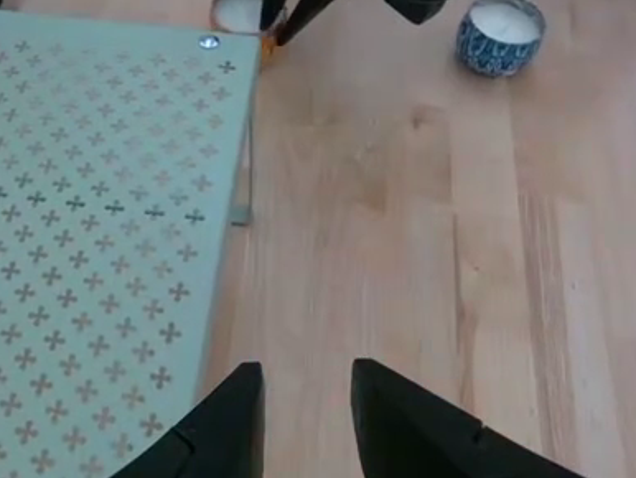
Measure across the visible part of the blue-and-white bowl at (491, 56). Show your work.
Actual size ~ 5.9 cm
Edges: (465, 18), (536, 53)
Size in the image = sqrt((536 - 465)**2 + (53 - 18)**2) = 79 px
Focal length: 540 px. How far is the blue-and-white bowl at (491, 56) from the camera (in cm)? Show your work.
Distance = focal length * actual size / size in the image = 540 * 5.9 / 79 = 40.3 cm
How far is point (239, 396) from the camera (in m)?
0.09
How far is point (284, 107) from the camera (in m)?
0.41
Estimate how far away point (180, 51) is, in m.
0.24
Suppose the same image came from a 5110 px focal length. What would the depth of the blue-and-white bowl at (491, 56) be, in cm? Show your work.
Distance = focal length * actual size / size in the image = 5110 * 5.9 / 79 = 381.6 cm
